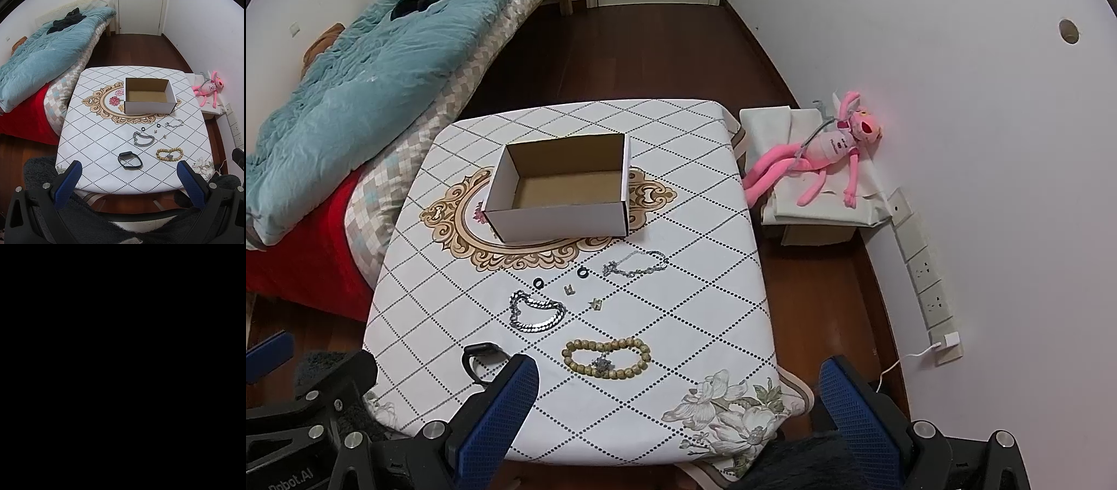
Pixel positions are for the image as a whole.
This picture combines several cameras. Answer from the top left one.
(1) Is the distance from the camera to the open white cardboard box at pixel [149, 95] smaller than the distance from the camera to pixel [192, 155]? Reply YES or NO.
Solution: NO
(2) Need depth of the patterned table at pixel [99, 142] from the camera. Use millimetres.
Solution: Roughly 375 millimetres.
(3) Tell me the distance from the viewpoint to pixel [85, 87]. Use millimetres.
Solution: 500 millimetres or so.
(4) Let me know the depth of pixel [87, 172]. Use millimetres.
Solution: About 329 millimetres from the camera.
